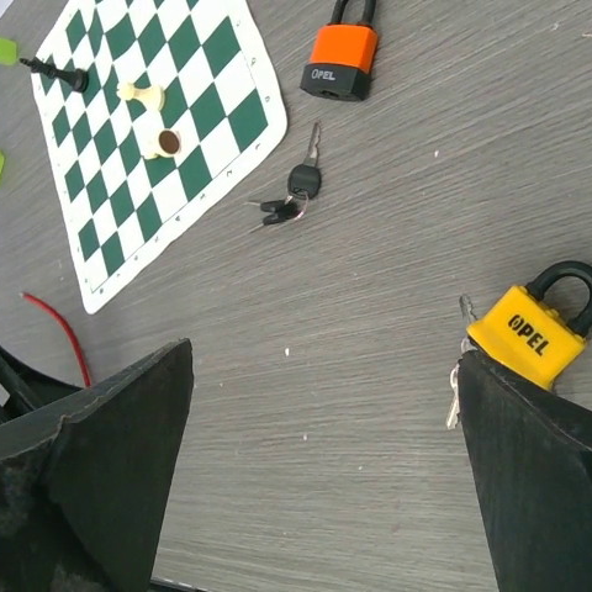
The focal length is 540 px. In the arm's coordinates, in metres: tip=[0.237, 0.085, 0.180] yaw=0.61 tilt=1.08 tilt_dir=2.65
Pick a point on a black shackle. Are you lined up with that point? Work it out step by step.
Black shackle: at (580, 270)
Where the gripper would land if lowered straight down: (514, 338)
Error right in the picture ≈ 0.027 m
Error up in the picture ≈ 0.034 m
Picture right, in the arm's axes = (cos(yaw), sin(yaw)) = (cos(0.61), sin(0.61)) = (0.820, 0.573)
Picture up, in the arm's axes = (-sin(yaw), cos(yaw)) = (-0.573, 0.820)
Move = error right * picture right + error up * picture up = 0.027 * (0.820, 0.573) + 0.034 * (-0.573, 0.820) = (0.003, 0.043) m
Target = tip + move = (0.237, 0.085) + (0.003, 0.043) = (0.240, 0.128) m
Distance to move = sqrt(0.003^2 + 0.043^2) = 0.043 m
Lined up (within 0.02 m)? 0.043 >= 0.02, so no
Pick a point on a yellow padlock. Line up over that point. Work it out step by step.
Yellow padlock: at (522, 333)
Where the gripper would land if lowered straight down: (514, 338)
Error right in the picture ≈ 0.004 m
Error up in the picture ≈ 0.004 m
Picture right, in the arm's axes = (cos(yaw), sin(yaw)) = (cos(0.61), sin(0.61)) = (0.820, 0.573)
Picture up, in the arm's axes = (-sin(yaw), cos(yaw)) = (-0.573, 0.820)
Move = error right * picture right + error up * picture up = 0.004 * (0.820, 0.573) + 0.004 * (-0.573, 0.820) = (0.001, 0.006) m
Target = tip + move = (0.237, 0.085) + (0.001, 0.006) = (0.238, 0.091) m
Distance to move = sqrt(0.001^2 + 0.006^2) = 0.006 m
Lined up to begin with (within 0.02 m)? 0.006 < 0.02, so yes
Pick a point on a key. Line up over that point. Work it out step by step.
Key: at (304, 178)
Where the gripper would land if lowered straight down: (514, 338)
Error right in the picture ≈ -0.150 m
Error up in the picture ≈ 0.105 m
Picture right, in the arm's axes = (cos(yaw), sin(yaw)) = (cos(0.61), sin(0.61)) = (0.820, 0.573)
Picture up, in the arm's axes = (-sin(yaw), cos(yaw)) = (-0.573, 0.820)
Move = error right * picture right + error up * picture up = -0.150 * (0.820, 0.573) + 0.105 * (-0.573, 0.820) = (-0.183, 0.000) m
Target = tip + move = (0.237, 0.085) + (-0.183, 0.000) = (0.054, 0.085) m
Distance to move = sqrt((-0.183)^2 + 0.000^2) = 0.183 m
Lined up to begin with (within 0.02 m)? 0.183 >= 0.02, so no
